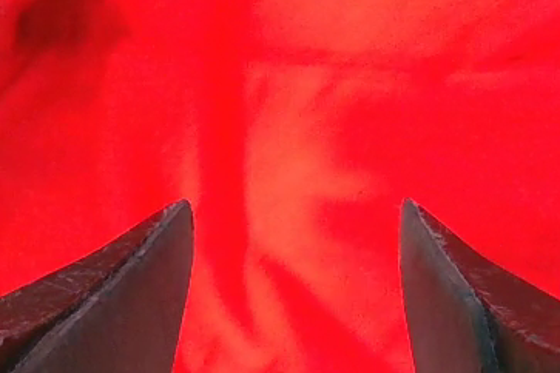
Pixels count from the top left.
(1) How far does the TCP still need to travel forward to reach the level of the red t-shirt at (426, 10) (cm)?
Solution: 7.5 cm
(2) What lateral offset separates the red t-shirt at (426, 10) from the gripper's fingertips (cm)?
Solution: right 4.0 cm
